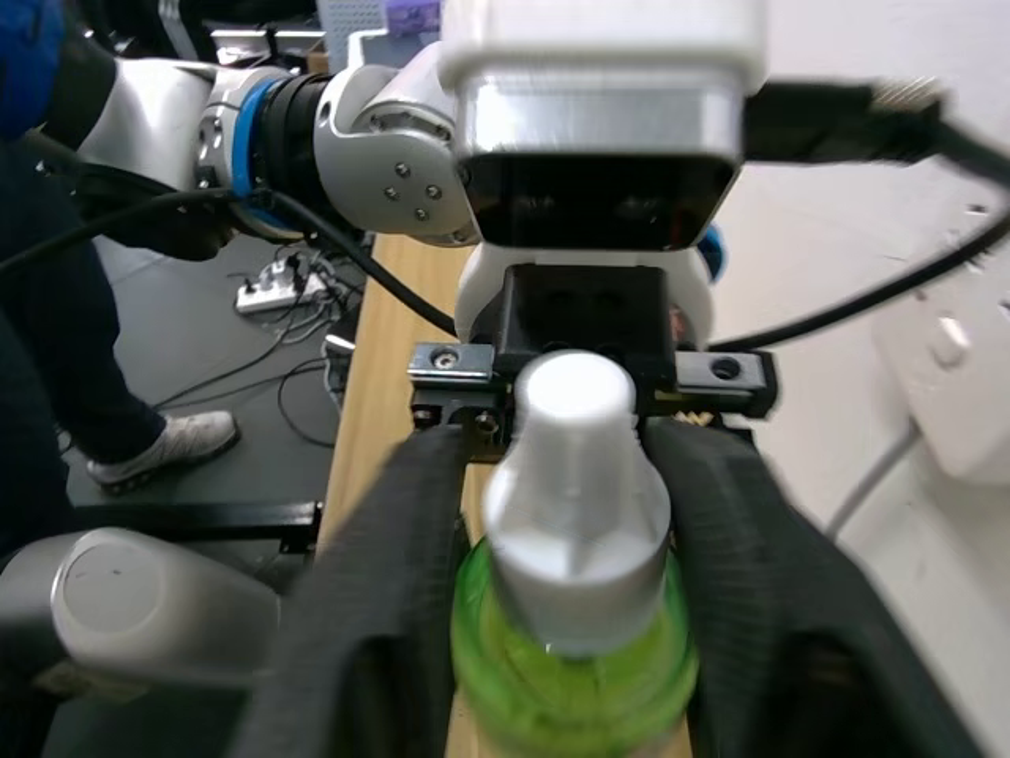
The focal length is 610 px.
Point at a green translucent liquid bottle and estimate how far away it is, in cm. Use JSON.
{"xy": [542, 703], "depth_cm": 8.4}
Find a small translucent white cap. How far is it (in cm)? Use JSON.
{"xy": [576, 501], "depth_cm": 7.9}
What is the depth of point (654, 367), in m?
0.117
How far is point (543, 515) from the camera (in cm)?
8.2
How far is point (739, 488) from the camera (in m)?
0.072
